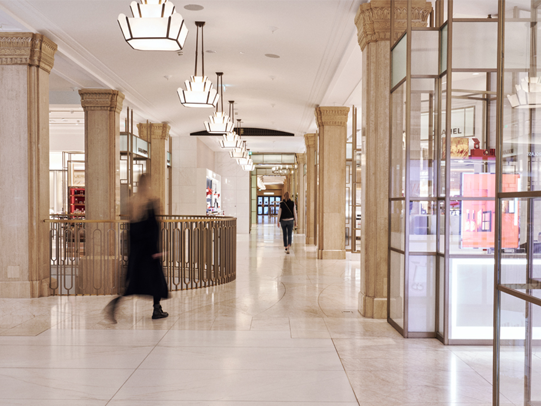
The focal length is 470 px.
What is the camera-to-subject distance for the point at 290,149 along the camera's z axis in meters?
22.7

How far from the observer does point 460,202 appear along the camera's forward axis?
4.69 meters

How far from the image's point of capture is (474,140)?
15.8 feet

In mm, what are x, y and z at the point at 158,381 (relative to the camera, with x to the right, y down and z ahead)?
(-864, 1376, 3631)

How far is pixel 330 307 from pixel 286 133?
491 inches

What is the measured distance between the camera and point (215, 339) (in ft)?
15.8

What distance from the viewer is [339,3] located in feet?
20.4

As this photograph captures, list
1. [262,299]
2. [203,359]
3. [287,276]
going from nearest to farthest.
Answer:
[203,359]
[262,299]
[287,276]

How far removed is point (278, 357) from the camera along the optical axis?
425cm

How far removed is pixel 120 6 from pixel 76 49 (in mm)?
2017

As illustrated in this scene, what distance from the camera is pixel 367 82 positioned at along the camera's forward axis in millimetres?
5851

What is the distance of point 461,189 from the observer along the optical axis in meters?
4.70

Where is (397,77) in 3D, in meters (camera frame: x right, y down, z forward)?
(1.45, -1.43, 5.37)

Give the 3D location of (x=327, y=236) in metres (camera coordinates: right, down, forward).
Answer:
(1.50, 0.88, 12.41)

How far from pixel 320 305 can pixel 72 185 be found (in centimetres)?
1313

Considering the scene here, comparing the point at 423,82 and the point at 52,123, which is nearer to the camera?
the point at 423,82

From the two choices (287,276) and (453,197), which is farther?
(287,276)

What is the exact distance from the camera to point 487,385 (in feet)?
11.7

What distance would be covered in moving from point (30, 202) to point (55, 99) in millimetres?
5997

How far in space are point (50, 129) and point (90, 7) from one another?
11744 mm

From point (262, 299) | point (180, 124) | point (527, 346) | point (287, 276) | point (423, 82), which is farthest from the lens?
point (180, 124)

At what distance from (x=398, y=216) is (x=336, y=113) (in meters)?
7.70

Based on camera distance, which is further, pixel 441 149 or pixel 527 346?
pixel 441 149
